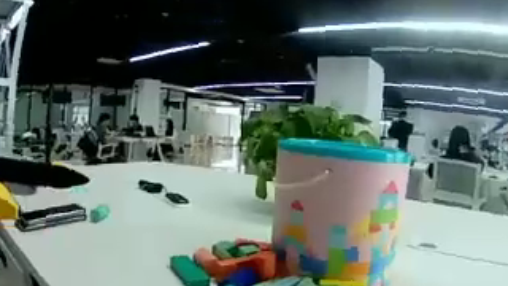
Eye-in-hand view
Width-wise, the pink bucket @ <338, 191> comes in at 175 millimetres.
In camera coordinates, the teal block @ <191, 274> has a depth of 437 millimetres.
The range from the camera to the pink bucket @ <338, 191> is 407 millimetres.
